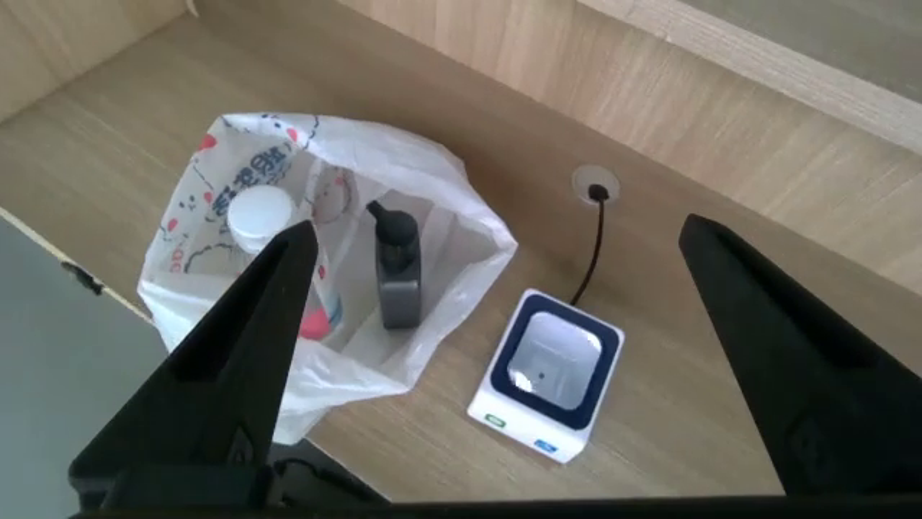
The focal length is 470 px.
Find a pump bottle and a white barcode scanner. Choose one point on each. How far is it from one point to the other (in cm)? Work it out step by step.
Pump bottle: at (395, 274), depth: about 36.0 cm
White barcode scanner: at (548, 375), depth: about 37.1 cm
Difference across the image: about 14.3 cm
Depth difference = 37.1 - 36.0 = 1.1 cm
Straight-line distance = sqrt(difference across the image^2 + depth difference^2) = sqrt(14.3^2 + 1.1^2) = 14.3 cm
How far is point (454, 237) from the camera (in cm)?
47.1
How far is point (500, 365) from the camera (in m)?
0.37
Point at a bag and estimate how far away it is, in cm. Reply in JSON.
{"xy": [450, 300], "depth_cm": 39.8}
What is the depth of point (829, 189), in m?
0.49
